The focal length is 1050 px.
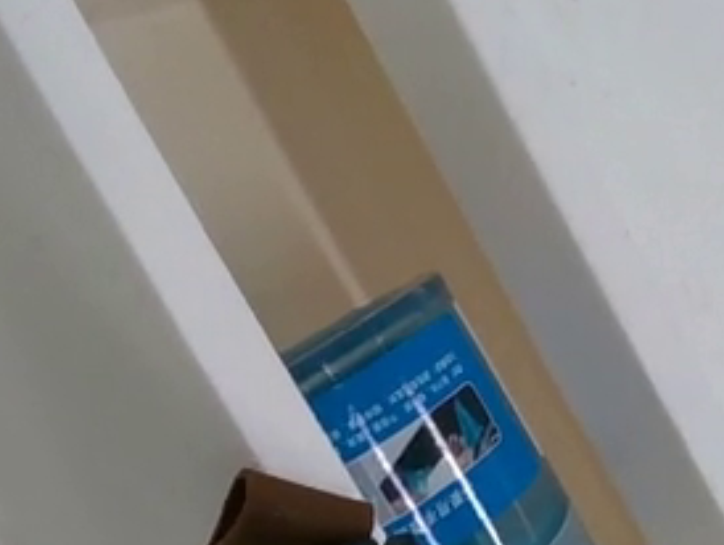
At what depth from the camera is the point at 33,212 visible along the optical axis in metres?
0.162

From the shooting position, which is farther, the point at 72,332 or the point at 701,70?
the point at 701,70

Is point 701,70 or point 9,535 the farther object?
point 9,535

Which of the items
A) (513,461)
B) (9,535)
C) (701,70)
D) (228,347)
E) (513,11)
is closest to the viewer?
(228,347)

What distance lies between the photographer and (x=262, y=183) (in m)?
0.238

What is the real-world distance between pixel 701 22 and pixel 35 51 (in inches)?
7.61

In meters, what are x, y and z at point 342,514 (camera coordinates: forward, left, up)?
(0.148, 0.003, -0.035)

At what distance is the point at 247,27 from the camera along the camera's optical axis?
23.4 centimetres

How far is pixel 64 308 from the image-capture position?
166mm

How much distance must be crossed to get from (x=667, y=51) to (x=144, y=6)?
125 mm

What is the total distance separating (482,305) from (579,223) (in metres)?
0.037

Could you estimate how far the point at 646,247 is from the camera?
219mm

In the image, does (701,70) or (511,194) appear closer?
(511,194)

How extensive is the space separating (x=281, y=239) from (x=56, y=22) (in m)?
0.089

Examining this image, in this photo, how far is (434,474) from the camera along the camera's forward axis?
0.177m

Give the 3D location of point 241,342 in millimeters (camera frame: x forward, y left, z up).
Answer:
(155, 18, -11)

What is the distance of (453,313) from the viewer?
0.192 metres

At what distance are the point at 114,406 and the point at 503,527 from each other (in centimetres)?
7.0

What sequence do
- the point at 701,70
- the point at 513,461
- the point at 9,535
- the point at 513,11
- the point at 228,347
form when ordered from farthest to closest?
the point at 9,535, the point at 701,70, the point at 513,11, the point at 513,461, the point at 228,347

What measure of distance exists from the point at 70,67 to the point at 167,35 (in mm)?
87

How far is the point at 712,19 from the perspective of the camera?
0.291m

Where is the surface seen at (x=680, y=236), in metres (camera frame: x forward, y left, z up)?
(0.232, -0.071, 0.008)

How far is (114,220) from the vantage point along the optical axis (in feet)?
0.496
